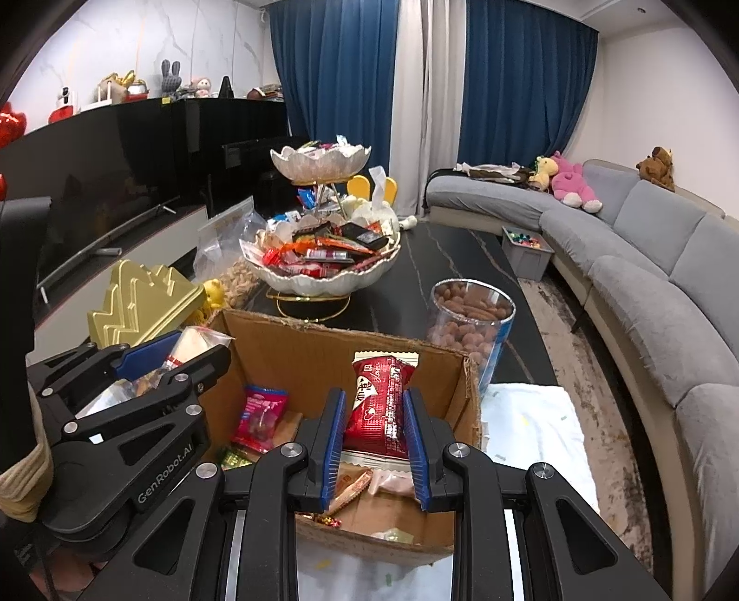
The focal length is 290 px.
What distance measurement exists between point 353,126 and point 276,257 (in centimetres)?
221.3

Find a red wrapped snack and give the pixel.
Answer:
(382, 408)

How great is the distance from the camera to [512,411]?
32.1 cm

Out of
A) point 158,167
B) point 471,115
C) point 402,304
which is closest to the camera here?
point 402,304

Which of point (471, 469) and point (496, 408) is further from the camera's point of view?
point (496, 408)

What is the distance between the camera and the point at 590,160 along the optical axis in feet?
5.988

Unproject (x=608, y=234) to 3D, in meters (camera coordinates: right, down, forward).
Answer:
(1.313, -0.390, 1.143)

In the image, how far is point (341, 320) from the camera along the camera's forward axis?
1.627 ft

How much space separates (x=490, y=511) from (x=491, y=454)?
285 mm

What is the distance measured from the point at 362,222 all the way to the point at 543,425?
0.504m

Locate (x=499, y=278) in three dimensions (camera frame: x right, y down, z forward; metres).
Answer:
(0.317, -0.058, 0.648)

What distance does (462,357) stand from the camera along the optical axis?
21.0 cm

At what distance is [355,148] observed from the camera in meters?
0.495

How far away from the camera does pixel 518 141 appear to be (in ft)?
6.551

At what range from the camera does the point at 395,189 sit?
1.244m

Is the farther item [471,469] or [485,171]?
[485,171]

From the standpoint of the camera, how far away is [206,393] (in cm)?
23.4

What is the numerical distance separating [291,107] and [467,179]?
70.47 inches
